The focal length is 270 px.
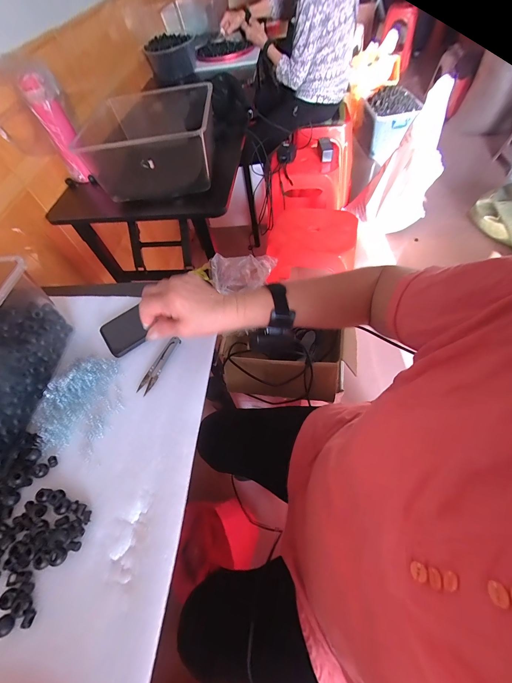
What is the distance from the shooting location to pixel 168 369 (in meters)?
0.421

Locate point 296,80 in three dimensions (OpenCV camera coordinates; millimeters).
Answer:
(176, -1135, 1184)

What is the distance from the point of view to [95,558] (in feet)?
1.019

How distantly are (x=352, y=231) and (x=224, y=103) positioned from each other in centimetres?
64.5

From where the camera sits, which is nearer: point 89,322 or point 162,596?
point 162,596

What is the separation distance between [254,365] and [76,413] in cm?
34.1

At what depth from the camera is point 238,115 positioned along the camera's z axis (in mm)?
983

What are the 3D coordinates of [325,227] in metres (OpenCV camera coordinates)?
(0.262, -0.428, 1.026)

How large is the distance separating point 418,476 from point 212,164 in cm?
94.1

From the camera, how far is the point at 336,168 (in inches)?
49.84

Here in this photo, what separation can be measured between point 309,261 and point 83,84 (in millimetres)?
1383

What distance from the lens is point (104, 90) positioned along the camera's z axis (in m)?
1.294

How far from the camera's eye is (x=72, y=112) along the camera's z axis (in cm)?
76.4

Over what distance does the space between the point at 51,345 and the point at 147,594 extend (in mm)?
371

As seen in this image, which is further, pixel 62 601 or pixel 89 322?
pixel 89 322

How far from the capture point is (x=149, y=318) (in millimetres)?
358

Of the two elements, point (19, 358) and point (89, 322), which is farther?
point (89, 322)

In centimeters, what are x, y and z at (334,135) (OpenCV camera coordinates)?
(44.6, -117.2, 155.5)

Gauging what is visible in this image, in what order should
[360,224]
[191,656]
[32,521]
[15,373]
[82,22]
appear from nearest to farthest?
[32,521] < [15,373] < [191,656] < [82,22] < [360,224]

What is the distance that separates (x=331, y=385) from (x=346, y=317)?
254mm

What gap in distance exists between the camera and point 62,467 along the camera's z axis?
36.6cm

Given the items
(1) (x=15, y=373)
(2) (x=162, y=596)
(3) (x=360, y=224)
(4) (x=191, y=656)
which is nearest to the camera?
(2) (x=162, y=596)

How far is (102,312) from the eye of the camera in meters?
0.502
